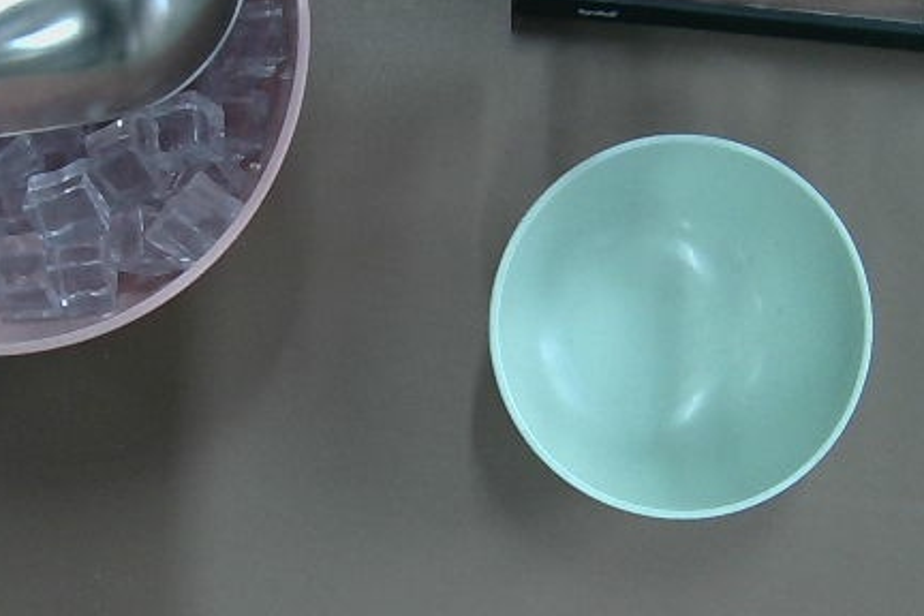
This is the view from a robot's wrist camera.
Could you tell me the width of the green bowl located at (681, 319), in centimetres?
about 13.4 centimetres
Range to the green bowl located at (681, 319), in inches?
about 15.6 inches
